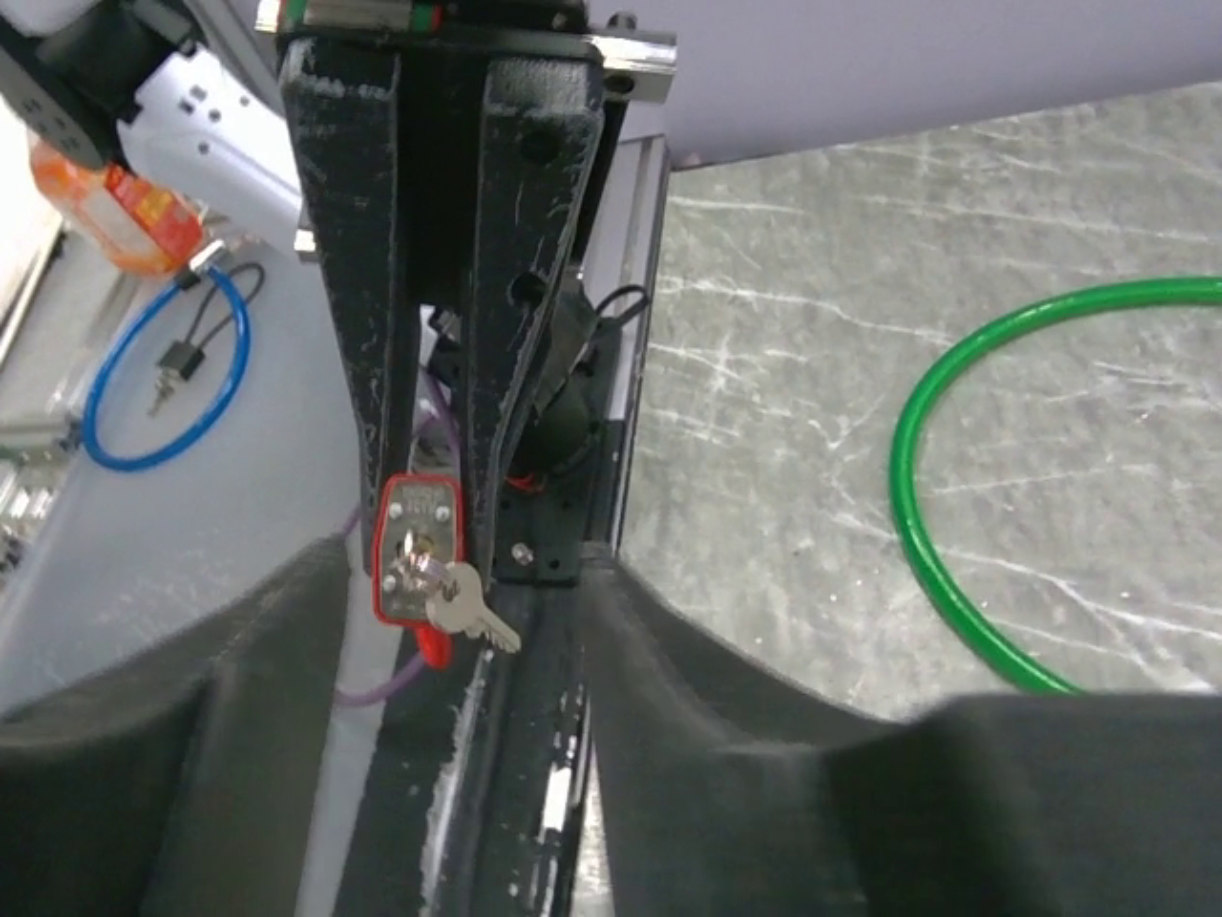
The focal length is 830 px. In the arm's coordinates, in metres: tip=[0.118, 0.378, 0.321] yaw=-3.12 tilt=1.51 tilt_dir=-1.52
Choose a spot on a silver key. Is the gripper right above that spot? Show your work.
Silver key: pixel (457, 612)
Where the gripper would land: (722, 867)
Error right in the image ≈ -0.014 m
Error up in the image ≈ 0.006 m
Image right, in the arm's axes = (cos(yaw), sin(yaw)) = (cos(-3.12), sin(-3.12)) = (-1.000, -0.022)
Image up, in the arm's axes = (-sin(yaw), cos(yaw)) = (0.022, -1.000)
Move = error right · image right + error up · image up = -0.014 · (-1.000, -0.022) + 0.006 · (0.022, -1.000) = (0.014, -0.006) m
Goal = tip + move = (0.118, 0.378) + (0.014, -0.006) = (0.132, 0.372) m
Length of the move = √(0.014² + (-0.006)²) = 0.015 m
Lined up (within 0.02 m)? 0.015 < 0.02, so yes
